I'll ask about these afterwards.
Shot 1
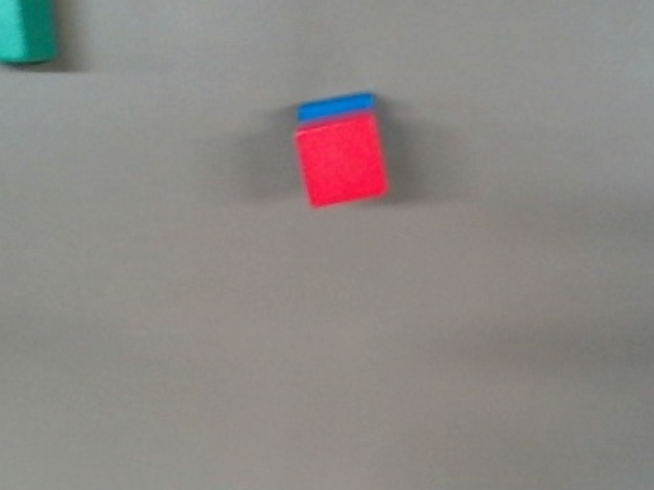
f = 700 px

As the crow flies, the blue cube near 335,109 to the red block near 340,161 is 4.8 cm.
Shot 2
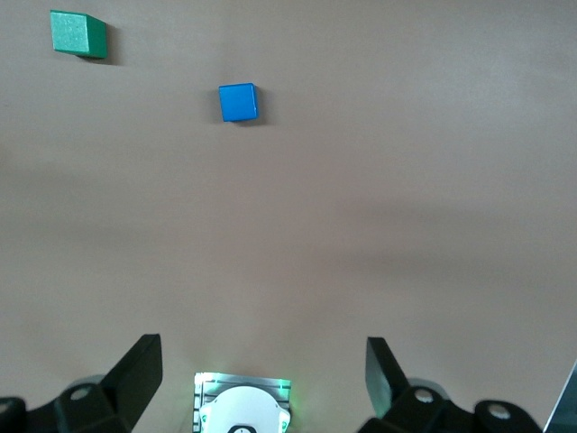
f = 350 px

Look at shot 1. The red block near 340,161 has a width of 4.9 cm.
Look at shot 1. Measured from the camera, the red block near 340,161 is 42.8 cm away.
